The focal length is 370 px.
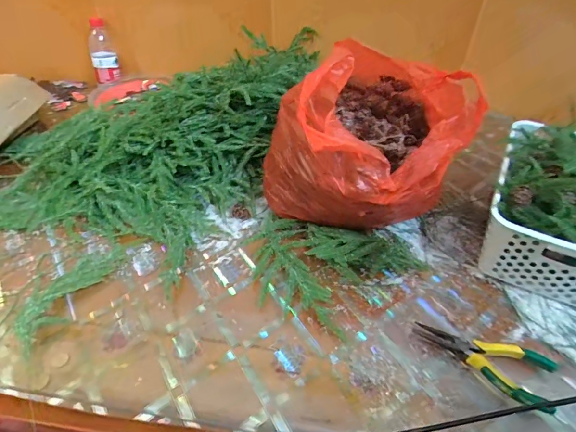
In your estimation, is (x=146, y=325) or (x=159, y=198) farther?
(x=159, y=198)

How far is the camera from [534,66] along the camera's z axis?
914mm

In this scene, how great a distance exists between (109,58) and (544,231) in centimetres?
102.1

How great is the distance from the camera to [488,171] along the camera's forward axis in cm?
77.3

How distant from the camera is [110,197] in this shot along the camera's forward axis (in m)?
0.62

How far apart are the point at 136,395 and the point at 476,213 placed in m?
0.58

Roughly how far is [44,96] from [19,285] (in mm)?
505

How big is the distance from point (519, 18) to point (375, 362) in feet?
3.17

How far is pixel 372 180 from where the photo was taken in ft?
1.51

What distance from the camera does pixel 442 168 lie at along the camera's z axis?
506 mm

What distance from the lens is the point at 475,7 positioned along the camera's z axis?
0.79 meters

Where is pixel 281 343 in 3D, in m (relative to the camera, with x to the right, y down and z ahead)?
(-0.009, 0.164, 0.481)

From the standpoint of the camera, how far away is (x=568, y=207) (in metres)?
0.49

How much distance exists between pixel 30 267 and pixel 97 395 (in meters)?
0.25

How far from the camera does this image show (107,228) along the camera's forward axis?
628mm

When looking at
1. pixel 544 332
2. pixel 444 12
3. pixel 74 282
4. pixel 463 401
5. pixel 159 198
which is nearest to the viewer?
pixel 463 401

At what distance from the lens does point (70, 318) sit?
19.94 inches

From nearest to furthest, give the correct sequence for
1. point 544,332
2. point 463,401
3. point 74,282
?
point 463,401, point 544,332, point 74,282

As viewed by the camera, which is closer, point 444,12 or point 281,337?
point 281,337

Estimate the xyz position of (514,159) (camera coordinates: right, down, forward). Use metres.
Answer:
(0.367, -0.091, 0.604)

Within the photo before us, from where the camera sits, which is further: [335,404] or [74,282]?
[74,282]

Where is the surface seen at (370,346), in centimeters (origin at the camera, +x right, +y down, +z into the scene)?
(10.5, 16.5, 47.4)

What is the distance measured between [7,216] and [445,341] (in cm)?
70.3
